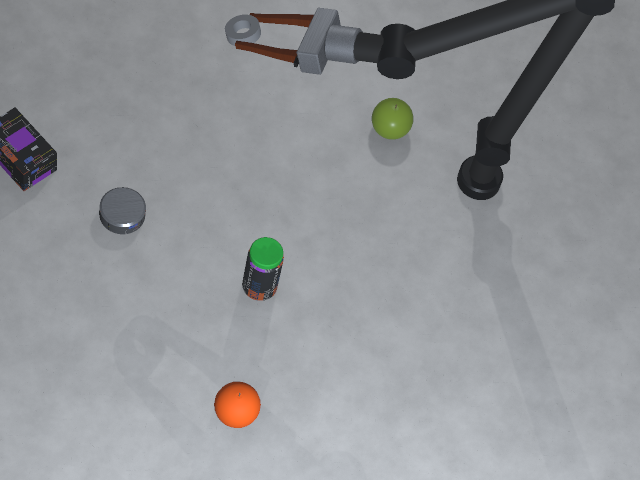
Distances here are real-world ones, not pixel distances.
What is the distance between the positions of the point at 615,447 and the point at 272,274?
27.14 inches

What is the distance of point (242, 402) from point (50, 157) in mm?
600

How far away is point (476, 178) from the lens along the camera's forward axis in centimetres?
365.3

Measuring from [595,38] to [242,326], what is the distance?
3.252ft

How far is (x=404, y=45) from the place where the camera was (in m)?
3.239

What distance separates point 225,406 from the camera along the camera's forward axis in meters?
3.336

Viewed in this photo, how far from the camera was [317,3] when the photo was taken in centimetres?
386.6

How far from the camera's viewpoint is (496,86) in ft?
12.533

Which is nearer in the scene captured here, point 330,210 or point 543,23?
point 330,210

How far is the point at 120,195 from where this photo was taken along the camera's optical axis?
355.1cm

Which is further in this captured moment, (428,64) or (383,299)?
(428,64)

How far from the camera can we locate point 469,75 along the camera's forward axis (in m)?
3.825

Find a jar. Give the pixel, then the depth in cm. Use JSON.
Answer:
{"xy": [263, 269], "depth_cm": 341.8}

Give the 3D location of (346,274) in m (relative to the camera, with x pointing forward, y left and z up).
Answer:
(3.569, -0.049, -0.064)

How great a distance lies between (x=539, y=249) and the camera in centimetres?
364.7

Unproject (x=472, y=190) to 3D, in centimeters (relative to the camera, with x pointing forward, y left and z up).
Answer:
(365.7, -28.9, 9.4)

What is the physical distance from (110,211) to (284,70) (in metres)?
0.486

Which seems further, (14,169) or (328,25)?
(14,169)
